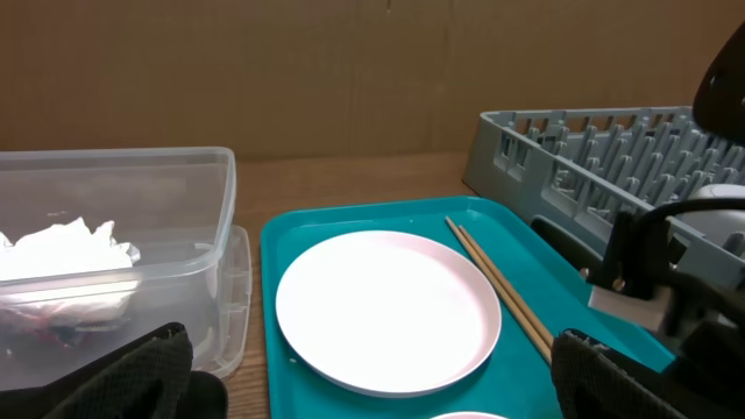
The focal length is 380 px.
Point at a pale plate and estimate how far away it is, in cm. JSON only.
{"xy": [389, 314], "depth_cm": 32.3}
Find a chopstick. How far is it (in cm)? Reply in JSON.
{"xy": [531, 325], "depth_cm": 32.3}
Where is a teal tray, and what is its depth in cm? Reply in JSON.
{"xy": [508, 389], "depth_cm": 27.3}
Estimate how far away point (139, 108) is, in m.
0.517
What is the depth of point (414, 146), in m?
0.657
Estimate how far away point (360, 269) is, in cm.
37.0
